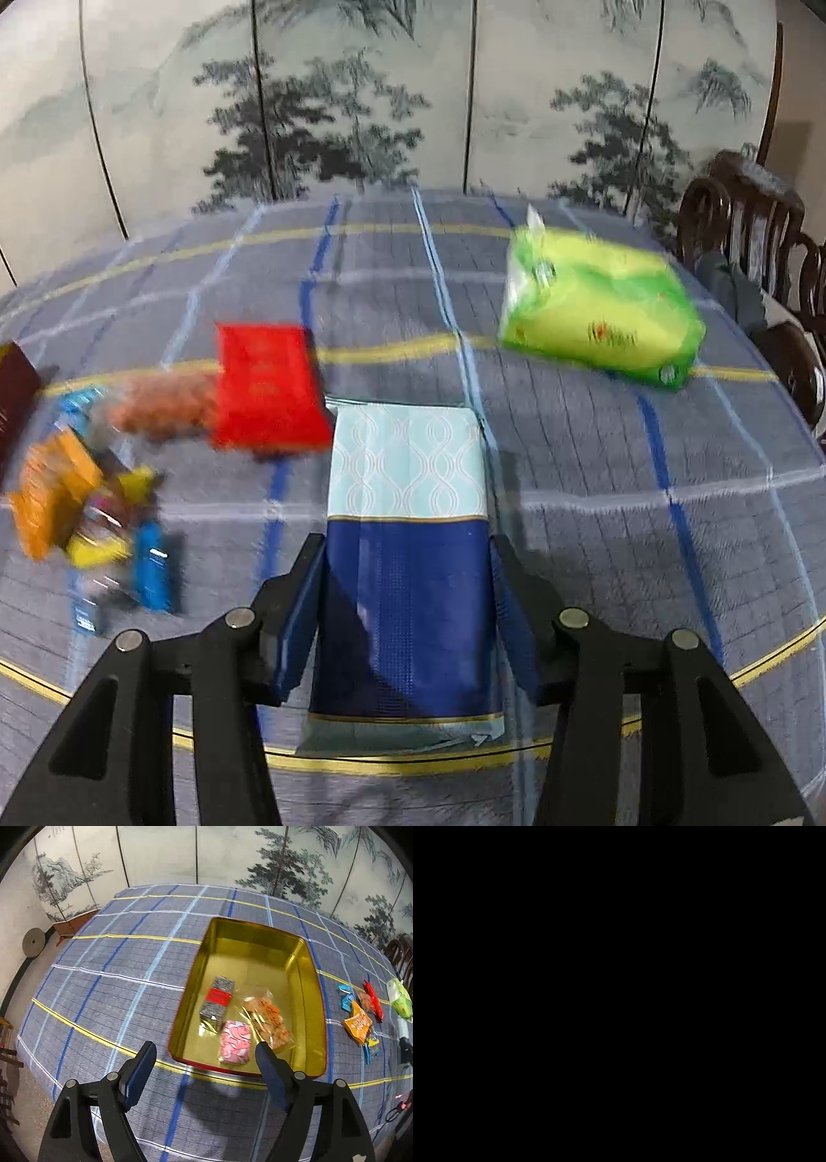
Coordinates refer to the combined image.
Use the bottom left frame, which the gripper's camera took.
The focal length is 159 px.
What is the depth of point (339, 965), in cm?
27.4
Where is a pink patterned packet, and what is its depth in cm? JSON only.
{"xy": [235, 1045], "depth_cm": 16.3}
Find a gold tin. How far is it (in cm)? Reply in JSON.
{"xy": [310, 986], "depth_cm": 20.5}
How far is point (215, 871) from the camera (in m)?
0.725
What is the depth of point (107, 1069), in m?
0.169
